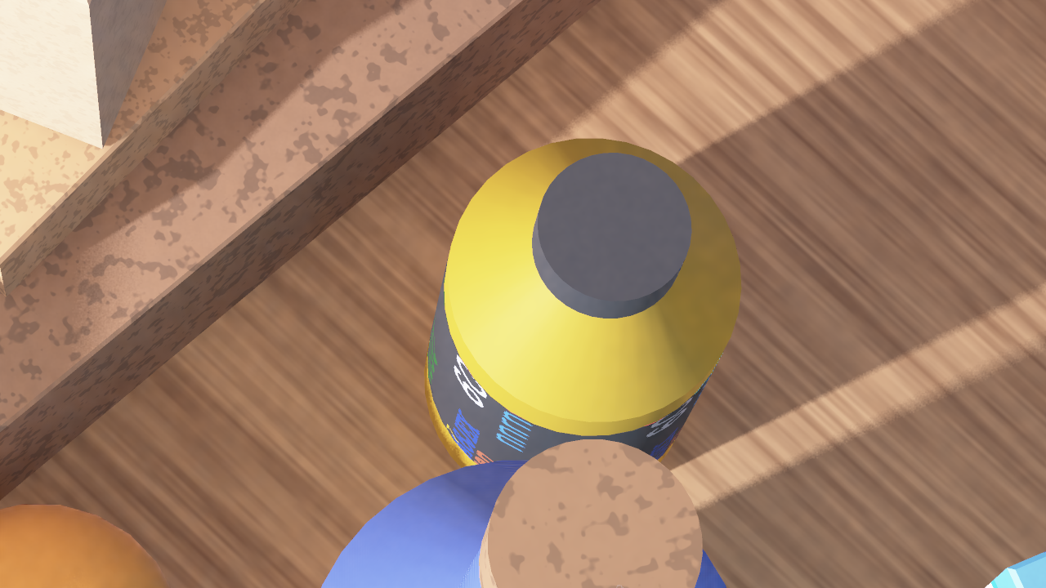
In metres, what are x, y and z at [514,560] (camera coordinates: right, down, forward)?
(-0.001, 0.037, 0.502)

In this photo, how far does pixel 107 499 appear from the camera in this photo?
80.5 centimetres

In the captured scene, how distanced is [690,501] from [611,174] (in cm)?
20.6

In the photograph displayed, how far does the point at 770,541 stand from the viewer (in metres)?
0.815

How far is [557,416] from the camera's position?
0.730 metres

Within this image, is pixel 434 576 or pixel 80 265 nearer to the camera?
pixel 434 576

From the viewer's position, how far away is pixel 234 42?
2.483ft

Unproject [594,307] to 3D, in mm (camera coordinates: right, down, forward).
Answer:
(14, 3, 704)

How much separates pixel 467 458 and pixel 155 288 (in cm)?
8.5

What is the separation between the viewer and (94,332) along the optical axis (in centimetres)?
75.6

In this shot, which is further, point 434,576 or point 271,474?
point 271,474

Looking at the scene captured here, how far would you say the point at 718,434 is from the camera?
820 mm

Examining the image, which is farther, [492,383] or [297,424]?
[297,424]

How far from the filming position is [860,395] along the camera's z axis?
825 millimetres

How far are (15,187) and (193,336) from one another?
0.285 ft

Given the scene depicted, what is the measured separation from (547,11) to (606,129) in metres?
0.038

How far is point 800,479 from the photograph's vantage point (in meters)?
0.819
